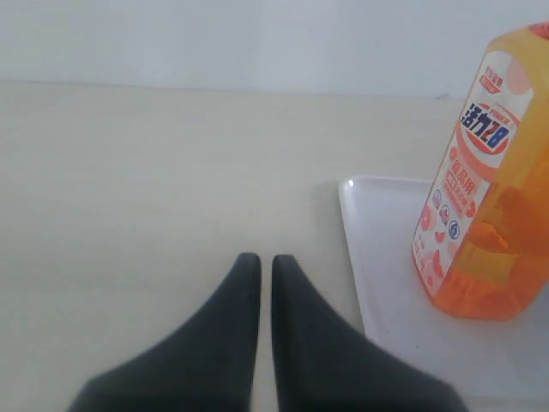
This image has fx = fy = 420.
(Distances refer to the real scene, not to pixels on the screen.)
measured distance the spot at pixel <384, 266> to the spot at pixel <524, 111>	0.187 m
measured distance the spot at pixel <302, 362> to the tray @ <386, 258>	0.344 m
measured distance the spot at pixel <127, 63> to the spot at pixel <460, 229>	0.555 m
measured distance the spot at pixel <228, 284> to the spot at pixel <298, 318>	0.020 m
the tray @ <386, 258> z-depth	0.391 m
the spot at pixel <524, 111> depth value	0.241 m
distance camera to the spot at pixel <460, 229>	0.296 m
